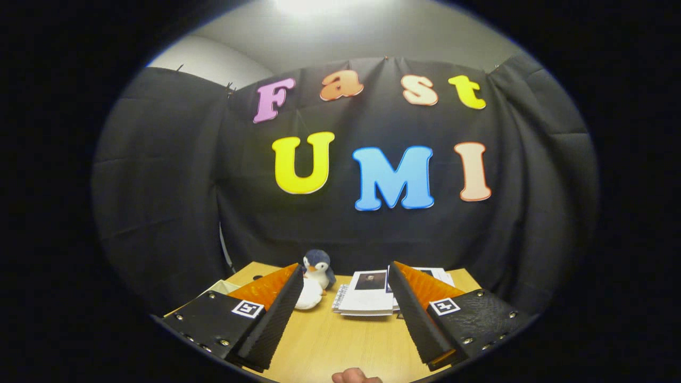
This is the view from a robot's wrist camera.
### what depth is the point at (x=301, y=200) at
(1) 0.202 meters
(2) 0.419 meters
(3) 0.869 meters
3

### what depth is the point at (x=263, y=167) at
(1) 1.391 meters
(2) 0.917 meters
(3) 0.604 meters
2

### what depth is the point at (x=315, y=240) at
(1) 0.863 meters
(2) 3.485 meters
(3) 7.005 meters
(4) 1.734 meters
1

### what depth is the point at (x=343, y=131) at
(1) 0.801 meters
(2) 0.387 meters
1

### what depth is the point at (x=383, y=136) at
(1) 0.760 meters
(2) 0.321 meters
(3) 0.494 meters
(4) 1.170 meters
1

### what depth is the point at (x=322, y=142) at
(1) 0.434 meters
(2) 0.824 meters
2

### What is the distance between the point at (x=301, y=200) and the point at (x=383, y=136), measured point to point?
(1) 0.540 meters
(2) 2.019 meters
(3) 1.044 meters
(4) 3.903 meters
1

